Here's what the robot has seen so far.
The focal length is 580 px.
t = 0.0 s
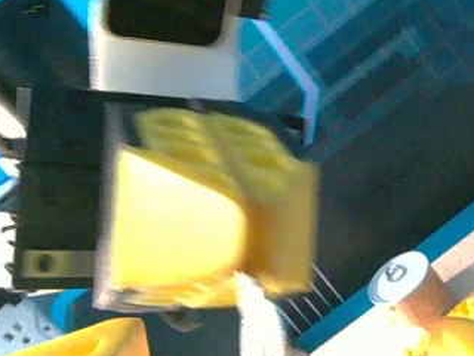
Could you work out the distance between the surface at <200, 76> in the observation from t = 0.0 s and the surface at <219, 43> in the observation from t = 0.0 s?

0.013 meters.

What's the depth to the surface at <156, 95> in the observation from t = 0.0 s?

0.200 meters.

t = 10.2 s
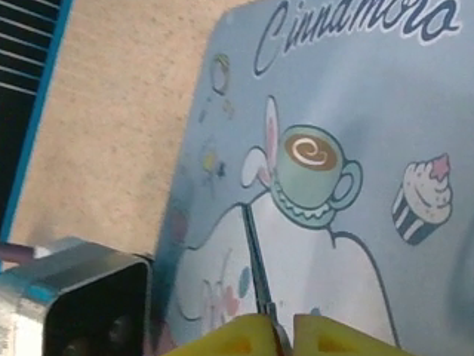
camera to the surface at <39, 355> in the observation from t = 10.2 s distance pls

0.153 meters.

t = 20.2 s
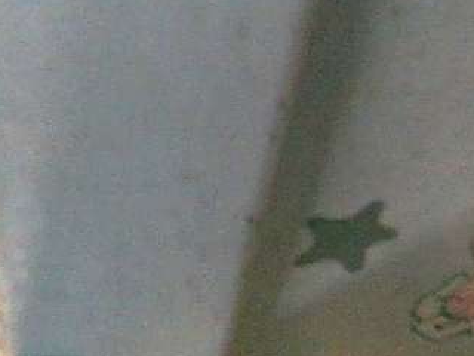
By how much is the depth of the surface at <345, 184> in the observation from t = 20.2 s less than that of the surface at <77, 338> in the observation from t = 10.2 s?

0.122 meters.

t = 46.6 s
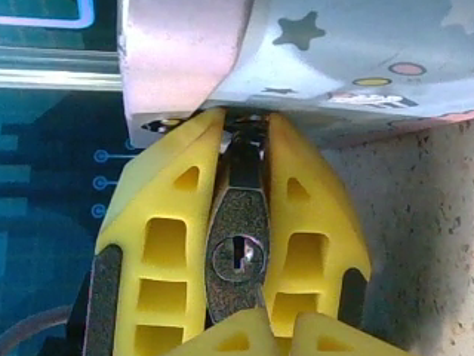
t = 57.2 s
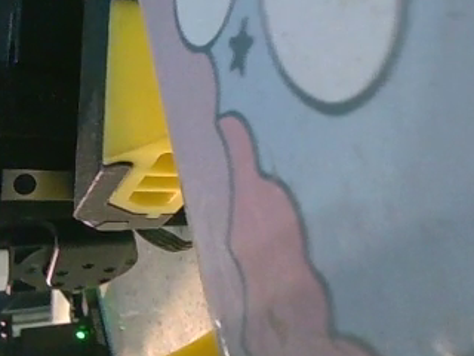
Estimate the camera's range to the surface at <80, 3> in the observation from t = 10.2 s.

0.623 meters.

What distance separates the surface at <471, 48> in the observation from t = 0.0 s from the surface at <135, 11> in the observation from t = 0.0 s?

0.650 meters.

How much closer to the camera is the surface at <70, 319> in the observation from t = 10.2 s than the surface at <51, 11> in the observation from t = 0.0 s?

0.106 meters.

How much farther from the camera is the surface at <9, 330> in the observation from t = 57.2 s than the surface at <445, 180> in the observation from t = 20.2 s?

0.467 meters.

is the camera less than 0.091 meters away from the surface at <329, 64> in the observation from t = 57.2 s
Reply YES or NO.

YES.

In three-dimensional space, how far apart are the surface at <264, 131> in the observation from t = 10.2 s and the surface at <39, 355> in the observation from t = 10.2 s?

0.081 meters.

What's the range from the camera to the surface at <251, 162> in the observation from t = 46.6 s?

0.127 meters.

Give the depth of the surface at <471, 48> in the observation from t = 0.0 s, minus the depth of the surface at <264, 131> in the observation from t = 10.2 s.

0.569 meters.

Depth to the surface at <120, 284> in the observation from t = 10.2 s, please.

0.178 meters.

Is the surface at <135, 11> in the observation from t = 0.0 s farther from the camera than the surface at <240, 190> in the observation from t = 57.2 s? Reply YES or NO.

YES.

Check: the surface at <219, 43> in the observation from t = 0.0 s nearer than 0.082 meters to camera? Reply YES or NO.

NO.

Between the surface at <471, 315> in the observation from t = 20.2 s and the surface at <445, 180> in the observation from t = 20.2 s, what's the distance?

0.018 meters.

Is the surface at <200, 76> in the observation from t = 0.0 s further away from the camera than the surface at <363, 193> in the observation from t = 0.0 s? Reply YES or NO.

NO.

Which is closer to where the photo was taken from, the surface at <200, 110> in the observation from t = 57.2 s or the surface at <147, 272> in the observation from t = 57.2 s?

The surface at <200, 110> in the observation from t = 57.2 s.

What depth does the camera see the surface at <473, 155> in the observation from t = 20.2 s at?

0.042 meters.

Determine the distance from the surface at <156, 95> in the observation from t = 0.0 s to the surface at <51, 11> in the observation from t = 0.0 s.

0.100 meters.

